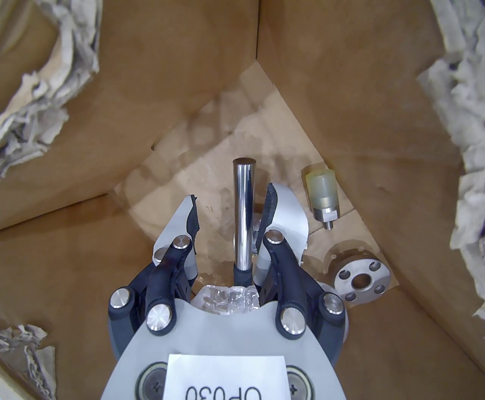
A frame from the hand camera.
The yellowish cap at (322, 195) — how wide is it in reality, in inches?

1.1

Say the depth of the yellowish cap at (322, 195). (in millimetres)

168

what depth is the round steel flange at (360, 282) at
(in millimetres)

185

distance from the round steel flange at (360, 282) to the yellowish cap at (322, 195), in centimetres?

10.9

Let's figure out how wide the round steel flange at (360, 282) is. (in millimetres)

58

